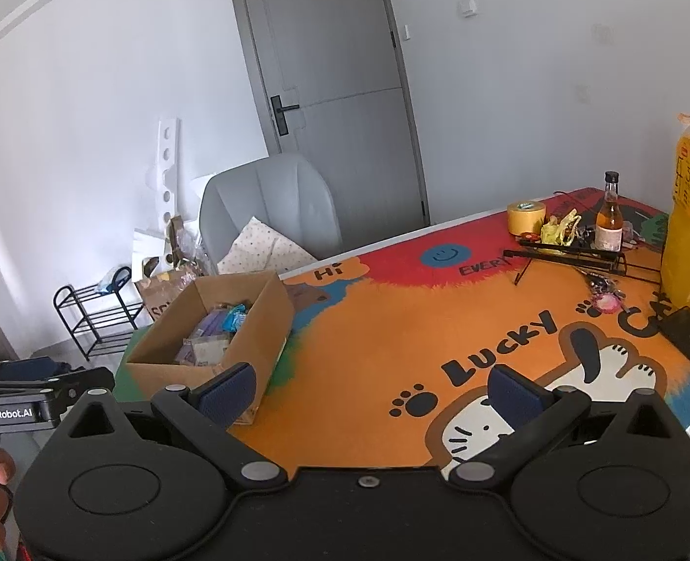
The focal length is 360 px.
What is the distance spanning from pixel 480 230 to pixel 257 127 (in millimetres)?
1577

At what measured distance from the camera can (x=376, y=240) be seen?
232.1 centimetres

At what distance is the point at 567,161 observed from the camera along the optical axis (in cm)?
92.2

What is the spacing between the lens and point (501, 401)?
11.2cm

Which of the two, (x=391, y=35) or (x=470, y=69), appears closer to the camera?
(x=470, y=69)

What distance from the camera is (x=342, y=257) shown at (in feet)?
2.435

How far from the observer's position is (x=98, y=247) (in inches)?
74.67

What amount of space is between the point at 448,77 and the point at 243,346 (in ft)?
5.114

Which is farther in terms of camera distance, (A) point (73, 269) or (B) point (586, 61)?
(A) point (73, 269)

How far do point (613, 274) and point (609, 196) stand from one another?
13.1 centimetres

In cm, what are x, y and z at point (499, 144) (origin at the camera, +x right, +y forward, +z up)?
(59.2, 126.5, 53.1)

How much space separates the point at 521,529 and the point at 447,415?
0.338 m

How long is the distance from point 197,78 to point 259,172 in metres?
0.970

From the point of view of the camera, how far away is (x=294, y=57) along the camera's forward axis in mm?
1732

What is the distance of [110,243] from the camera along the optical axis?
1.908 m

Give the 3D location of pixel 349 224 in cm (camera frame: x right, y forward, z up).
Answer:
(2.4, 223.5, 34.1)

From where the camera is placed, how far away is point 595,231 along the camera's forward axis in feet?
1.721

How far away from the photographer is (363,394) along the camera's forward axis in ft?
1.341

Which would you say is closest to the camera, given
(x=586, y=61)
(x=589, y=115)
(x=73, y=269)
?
(x=586, y=61)

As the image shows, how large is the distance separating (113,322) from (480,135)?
2406 mm

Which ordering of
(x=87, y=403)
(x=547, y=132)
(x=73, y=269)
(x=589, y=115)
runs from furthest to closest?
(x=73, y=269) → (x=547, y=132) → (x=589, y=115) → (x=87, y=403)

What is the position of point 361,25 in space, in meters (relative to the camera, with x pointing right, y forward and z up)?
(0.071, 1.713, 1.446)
